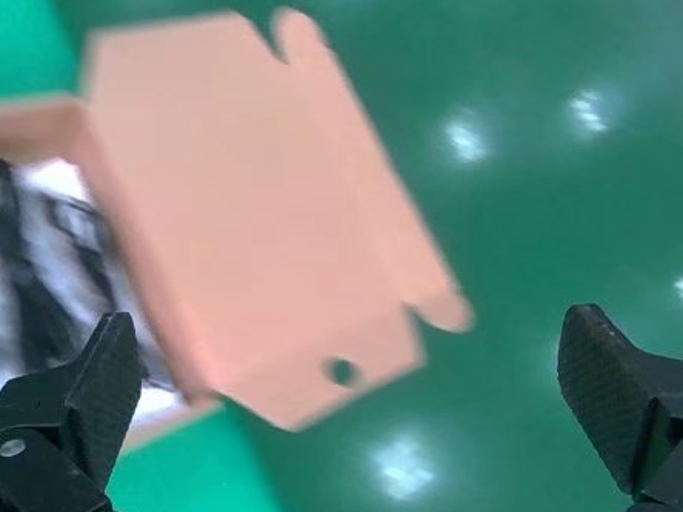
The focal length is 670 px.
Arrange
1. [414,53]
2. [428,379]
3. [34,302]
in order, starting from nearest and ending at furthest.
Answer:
[34,302]
[428,379]
[414,53]

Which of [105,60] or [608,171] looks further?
[608,171]

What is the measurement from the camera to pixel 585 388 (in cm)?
13.9

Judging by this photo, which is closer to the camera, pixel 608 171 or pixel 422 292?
pixel 422 292

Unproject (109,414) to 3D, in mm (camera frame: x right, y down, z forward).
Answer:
(-44, 30, 124)

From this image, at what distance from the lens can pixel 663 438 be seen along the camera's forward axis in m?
0.110

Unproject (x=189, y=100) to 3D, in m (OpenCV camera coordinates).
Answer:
(-0.118, -0.120, 0.523)

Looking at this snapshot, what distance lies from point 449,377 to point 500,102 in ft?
1.107

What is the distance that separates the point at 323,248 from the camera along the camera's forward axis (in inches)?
20.70

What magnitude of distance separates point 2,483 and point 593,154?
0.761 meters

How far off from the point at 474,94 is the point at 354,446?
16.48 inches

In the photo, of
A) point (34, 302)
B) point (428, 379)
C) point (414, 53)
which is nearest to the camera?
point (34, 302)

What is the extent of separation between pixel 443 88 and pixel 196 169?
34.3 cm

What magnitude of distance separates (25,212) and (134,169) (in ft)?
0.276

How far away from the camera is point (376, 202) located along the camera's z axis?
1.897ft

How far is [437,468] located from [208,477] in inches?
7.00

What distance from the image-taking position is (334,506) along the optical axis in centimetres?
47.2

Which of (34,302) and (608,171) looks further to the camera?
(608,171)

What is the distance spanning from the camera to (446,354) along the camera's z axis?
0.563 metres

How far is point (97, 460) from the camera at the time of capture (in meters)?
0.114

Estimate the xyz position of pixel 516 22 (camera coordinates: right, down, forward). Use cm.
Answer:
(20.0, -26.8, 79.8)

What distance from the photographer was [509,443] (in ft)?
1.813

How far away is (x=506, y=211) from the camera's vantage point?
0.684 metres
